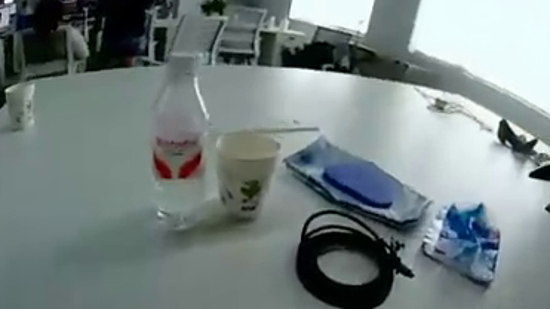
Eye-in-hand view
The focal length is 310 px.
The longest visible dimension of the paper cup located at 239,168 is 9.7 cm.
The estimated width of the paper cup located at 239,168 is 5.7 cm.
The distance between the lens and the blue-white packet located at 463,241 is 33.5 cm.
